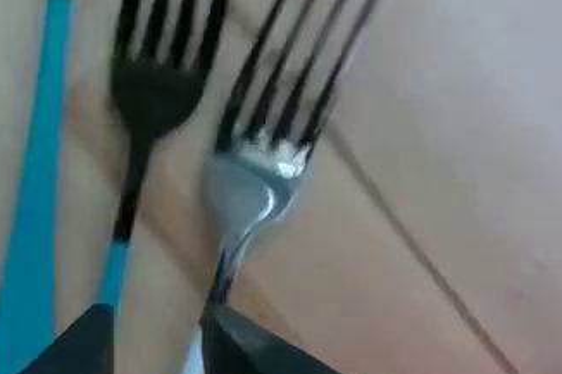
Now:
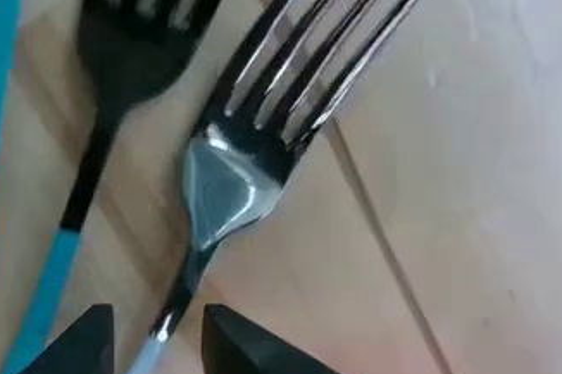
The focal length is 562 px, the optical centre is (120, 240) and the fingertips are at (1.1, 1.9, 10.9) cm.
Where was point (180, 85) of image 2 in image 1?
[196, 116]
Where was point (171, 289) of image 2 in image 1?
[212, 287]
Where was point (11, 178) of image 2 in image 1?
[70, 207]
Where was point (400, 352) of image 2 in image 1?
[437, 328]
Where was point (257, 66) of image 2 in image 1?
[256, 91]
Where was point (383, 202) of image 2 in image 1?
[391, 192]
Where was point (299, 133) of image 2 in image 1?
[302, 142]
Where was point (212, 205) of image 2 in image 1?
[237, 210]
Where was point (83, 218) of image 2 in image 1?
[129, 233]
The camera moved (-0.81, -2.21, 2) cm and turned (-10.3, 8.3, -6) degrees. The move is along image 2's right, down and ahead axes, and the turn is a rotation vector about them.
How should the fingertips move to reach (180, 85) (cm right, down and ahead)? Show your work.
Match in image 1: (196, 116)
Lens distortion: small
With the camera's turn undone = (196, 116) rotated by (10.3, -8.3, 6) degrees = (135, 11)
Disparity in y = 11 - 85 = -74 px
Pixels from centre = 11 - 240 = -229 px
Depth = (focal length * move down - pixels from centre * move ahead) / disparity = (562 * (-2.21) - (-229) * 2) / (-74) = (-1242.02 - (-458)) / (-74) = -784.02 / (-74) = 10.6 cm
Right of the camera = (x - centre x) * depth / focal length = (180 - 120) * 10.6 / 562 = 1.1 cm
Down from the camera = (y - centre y) * depth / focal length = (85 - 240) * 10.6 / 562 = -2.9 cm
Offset = (right, down, depth) - fingertips = (1.1, -2.9, 10.6) - (1.1, 1.9, 10.9) = (0.0, -4.8, -0.3) cm
Between the fingers? no
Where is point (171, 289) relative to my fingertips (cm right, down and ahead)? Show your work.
Match in image 1: (212, 287)
Lens distortion: small
With the camera's turn undone = (212, 287) rotated by (10.3, -8.3, 6) degrees = (130, 191)
Disparity in y = 191 - 289 = -98 px
Pixels from centre = 191 - 240 = -49 px
Depth = (focal length * move down - pixels from centre * move ahead) / disparity = (562 * (-2.21) - (-49) * 2) / (-98) = (-1242.02 - (-98)) / (-98) = -1144.02 / (-98) = 11.7 cm
Right of the camera = (x - centre x) * depth / focal length = (171 - 120) * 11.7 / 562 = 1.1 cm
Down from the camera = (y - centre y) * depth / focal length = (289 - 240) * 11.7 / 562 = 1.0 cm
Offset = (right, down, depth) - fingertips = (1.1, 1.0, 11.7) - (1.1, 1.9, 10.9) = (0.0, -0.9, 0.8) cm
Between the fingers? maybe
